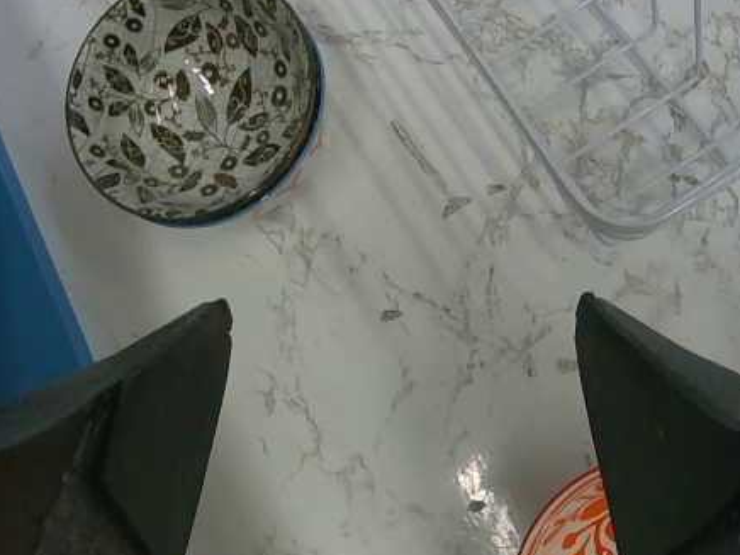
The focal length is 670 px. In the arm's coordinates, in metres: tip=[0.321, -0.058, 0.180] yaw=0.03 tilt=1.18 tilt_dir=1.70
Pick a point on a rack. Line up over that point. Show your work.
Rack: at (654, 75)
Where the gripper would land: (493, 372)
Offset right in the picture ≈ 0.084 m
Offset up in the picture ≈ 0.139 m
Picture right, in the arm's axes = (cos(yaw), sin(yaw)) = (cos(0.03), sin(0.03)) = (1.000, 0.030)
Picture up, in the arm's axes = (-sin(yaw), cos(yaw)) = (-0.030, 1.000)
Move = offset right * picture right + offset up * picture up = 0.084 * (1.000, 0.030) + 0.139 * (-0.030, 1.000) = (0.080, 0.142) m
Goal = tip + move = (0.321, -0.058) + (0.080, 0.142) = (0.401, 0.084) m
Distance to move = sqrt(0.080^2 + 0.142^2) = 0.163 m
Lined up already (within 0.02 m)? 0.163 >= 0.02, so no
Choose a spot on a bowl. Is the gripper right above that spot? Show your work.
Bowl: at (197, 78)
Where the gripper would land: (493, 372)
Offset right in the picture ≈ -0.140 m
Offset up in the picture ≈ 0.147 m
Picture right, in the arm's axes = (cos(yaw), sin(yaw)) = (cos(0.03), sin(0.03)) = (1.000, 0.030)
Picture up, in the arm's axes = (-sin(yaw), cos(yaw)) = (-0.030, 1.000)
Move = offset right * picture right + offset up * picture up = -0.140 * (1.000, 0.030) + 0.147 * (-0.030, 1.000) = (-0.144, 0.143) m
Goal = tip + move = (0.321, -0.058) + (-0.144, 0.143) = (0.177, 0.085) m
Distance to move = sqrt((-0.144)^2 + 0.143^2) = 0.203 m
Lined up (within 0.02 m)? 0.203 >= 0.02, so no
